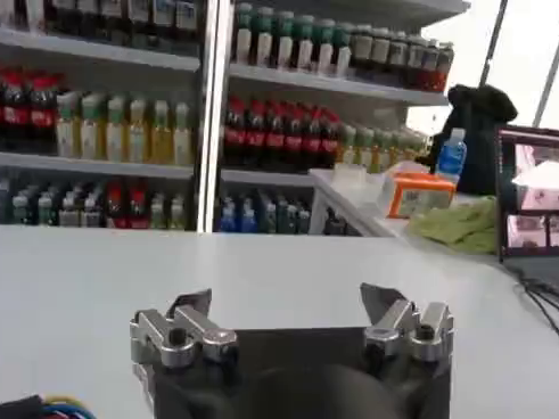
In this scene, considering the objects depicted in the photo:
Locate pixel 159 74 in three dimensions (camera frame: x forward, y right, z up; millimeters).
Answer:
(1539, -487, 548)

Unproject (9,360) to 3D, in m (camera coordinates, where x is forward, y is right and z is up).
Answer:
(0.305, -0.222, -0.124)

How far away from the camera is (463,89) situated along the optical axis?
4.158 feet

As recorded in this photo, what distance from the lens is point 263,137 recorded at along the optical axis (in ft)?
4.48

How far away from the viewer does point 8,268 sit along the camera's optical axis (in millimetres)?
435

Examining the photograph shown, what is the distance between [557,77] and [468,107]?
4.892 ft

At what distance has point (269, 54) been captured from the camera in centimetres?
131.6

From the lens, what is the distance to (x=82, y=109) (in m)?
1.24

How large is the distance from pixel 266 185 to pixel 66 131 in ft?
2.49

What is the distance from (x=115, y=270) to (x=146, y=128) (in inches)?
35.82

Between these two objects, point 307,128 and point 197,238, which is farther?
point 307,128

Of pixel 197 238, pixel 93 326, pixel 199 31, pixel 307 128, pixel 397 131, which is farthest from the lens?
pixel 397 131

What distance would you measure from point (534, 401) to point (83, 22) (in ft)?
4.60

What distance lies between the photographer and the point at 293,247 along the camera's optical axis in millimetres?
607

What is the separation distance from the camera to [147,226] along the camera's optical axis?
133.7 centimetres

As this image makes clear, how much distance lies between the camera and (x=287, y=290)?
1.564 ft

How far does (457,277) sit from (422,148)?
1049 millimetres

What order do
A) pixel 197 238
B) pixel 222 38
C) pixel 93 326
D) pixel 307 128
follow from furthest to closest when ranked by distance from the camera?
pixel 307 128 → pixel 222 38 → pixel 197 238 → pixel 93 326

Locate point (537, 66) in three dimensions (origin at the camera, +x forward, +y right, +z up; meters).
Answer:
(2.213, 1.526, 0.842)

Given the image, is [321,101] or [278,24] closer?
[278,24]

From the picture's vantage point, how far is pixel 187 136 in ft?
4.25

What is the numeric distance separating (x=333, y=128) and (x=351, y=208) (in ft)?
1.89

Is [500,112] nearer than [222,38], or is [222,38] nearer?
[222,38]
